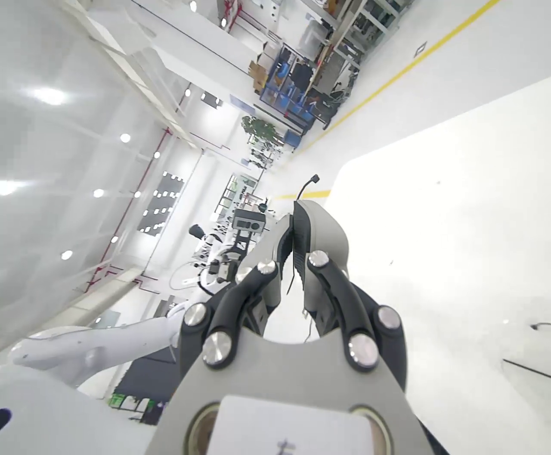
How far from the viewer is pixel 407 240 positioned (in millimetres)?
437

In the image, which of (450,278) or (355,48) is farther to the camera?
(355,48)

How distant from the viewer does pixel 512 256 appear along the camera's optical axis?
27.4 cm

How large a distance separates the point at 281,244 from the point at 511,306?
352mm

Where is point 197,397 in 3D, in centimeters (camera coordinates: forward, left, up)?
(5.2, 2.6, -5.0)

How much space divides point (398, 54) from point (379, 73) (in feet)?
1.06

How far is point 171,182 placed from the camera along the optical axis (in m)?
7.26

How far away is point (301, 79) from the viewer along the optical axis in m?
4.30

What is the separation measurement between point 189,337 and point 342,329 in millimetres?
51

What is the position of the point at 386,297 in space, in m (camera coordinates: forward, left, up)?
(0.422, -0.209, -0.188)

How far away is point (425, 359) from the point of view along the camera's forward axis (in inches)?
12.42

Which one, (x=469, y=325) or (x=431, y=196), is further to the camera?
(x=431, y=196)

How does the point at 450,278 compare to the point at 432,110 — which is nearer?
the point at 450,278

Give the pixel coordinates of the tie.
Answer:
(307, 185)

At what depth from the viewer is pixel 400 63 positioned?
2282mm

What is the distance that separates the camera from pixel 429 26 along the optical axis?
2.04 meters

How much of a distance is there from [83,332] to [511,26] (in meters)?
2.50

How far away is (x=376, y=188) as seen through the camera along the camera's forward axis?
61.4 centimetres
